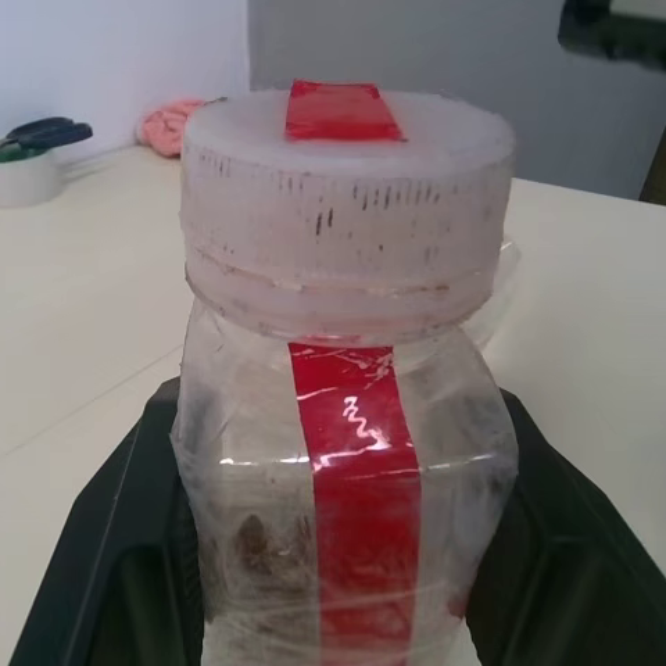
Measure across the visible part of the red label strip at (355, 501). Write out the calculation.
Actual size ~ 1.1 cm
Opposite edges: (316, 506), (419, 495)
Size in the image = sqrt((419 - 316)**2 + (506 - 495)**2) = 104 px
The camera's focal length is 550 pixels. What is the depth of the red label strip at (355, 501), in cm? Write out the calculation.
Distance = focal length * actual size / size in the image = 550 * 1.1 / 104 = 5.8 cm
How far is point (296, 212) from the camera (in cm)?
5.5
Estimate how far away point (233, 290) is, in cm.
6.2
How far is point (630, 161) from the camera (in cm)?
75.3
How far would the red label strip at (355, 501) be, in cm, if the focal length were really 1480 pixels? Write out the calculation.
Distance = focal length * actual size / size in the image = 1480 * 1.1 / 104 = 15.7 cm
